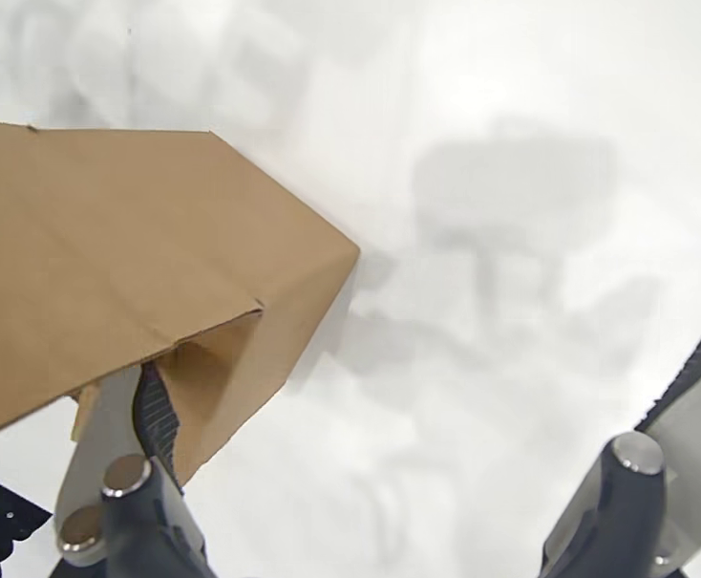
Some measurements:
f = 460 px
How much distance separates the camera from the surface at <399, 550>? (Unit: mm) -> approximately 241 mm
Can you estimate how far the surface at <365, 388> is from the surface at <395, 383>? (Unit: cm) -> approximately 1.6 cm
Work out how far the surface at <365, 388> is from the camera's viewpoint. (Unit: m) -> approximately 0.220 m
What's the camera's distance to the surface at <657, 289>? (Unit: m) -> approximately 0.165 m
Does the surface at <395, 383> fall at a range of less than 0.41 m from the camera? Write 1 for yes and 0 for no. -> 1
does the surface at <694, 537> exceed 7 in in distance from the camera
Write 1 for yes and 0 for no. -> 0
